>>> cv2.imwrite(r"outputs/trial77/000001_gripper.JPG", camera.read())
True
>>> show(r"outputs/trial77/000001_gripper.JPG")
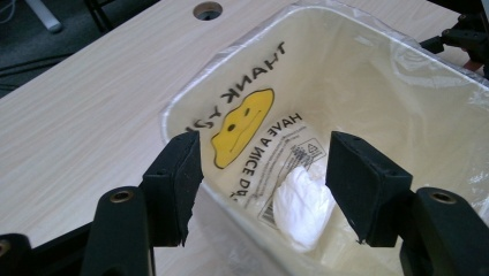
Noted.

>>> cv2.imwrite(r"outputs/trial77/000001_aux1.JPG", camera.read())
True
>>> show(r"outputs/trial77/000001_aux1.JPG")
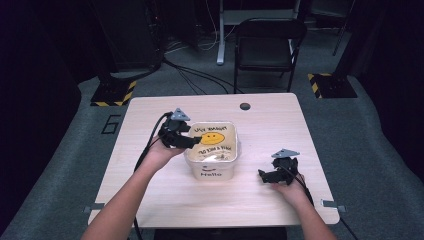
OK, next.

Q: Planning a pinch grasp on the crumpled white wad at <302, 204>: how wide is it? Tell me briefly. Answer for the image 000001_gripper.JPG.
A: About 6 centimeters across.
